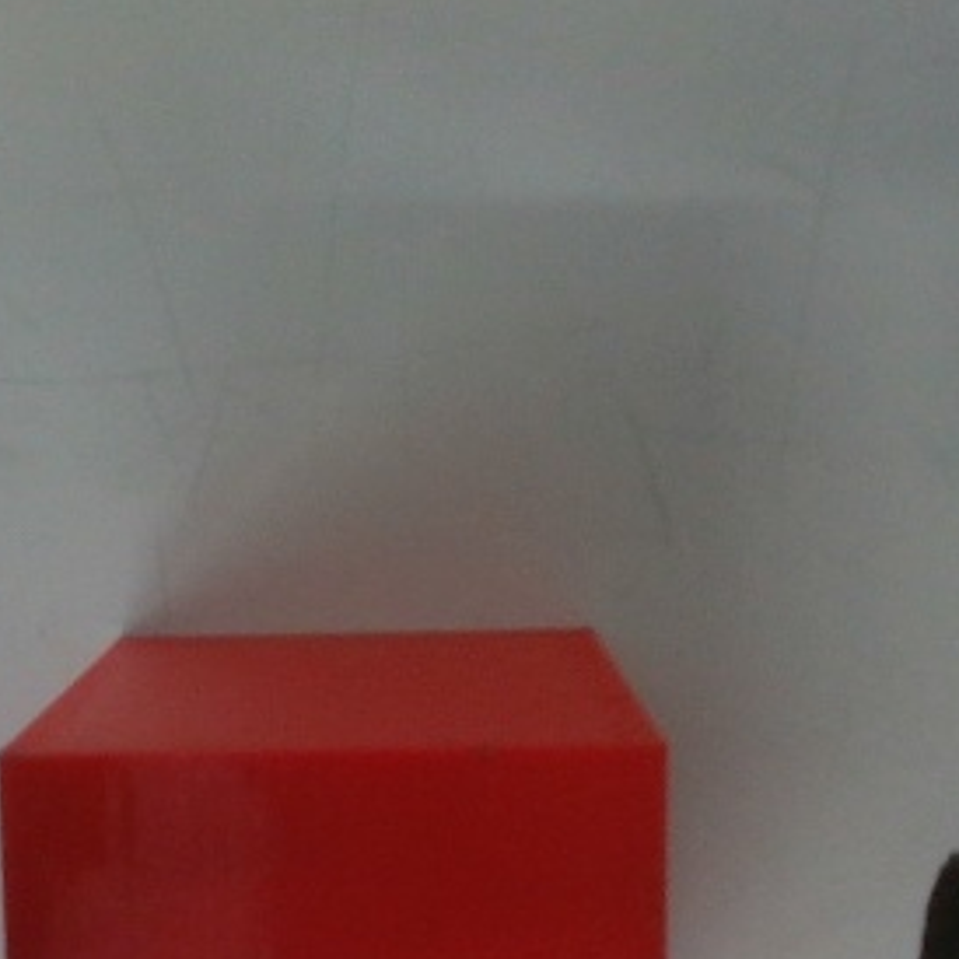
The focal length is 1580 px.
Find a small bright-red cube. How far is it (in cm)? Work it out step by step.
Pixel: (334, 904)
Endpoints: (5, 910), (666, 910)
Apparent size = 666 - 5 = 661 px
True size ≈ 4.9 cm
Depth = focal length * true size / apparent size = 1580 * 4.9 / 661 = 11.7 cm
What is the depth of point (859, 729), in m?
0.169
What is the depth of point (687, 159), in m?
0.162
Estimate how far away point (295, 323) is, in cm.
16.5
